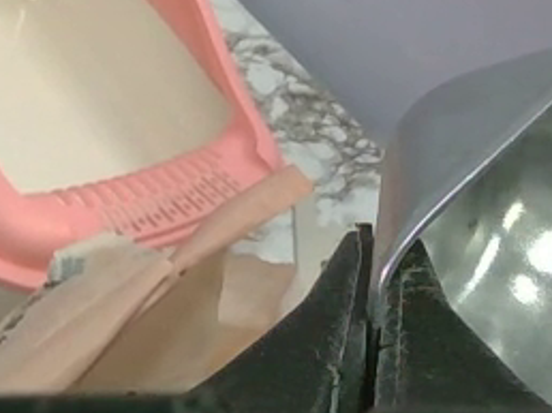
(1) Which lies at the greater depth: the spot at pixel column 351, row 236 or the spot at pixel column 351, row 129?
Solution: The farther one is the spot at pixel column 351, row 129.
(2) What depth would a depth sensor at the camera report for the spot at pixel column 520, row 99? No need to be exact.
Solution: The depth is 15 cm.
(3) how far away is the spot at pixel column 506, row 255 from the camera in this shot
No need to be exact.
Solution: About 19 cm from the camera.
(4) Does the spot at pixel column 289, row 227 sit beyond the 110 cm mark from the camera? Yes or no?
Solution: No
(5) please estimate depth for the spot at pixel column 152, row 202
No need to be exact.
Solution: About 56 cm.
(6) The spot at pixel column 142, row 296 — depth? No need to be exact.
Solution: It's 26 cm away.
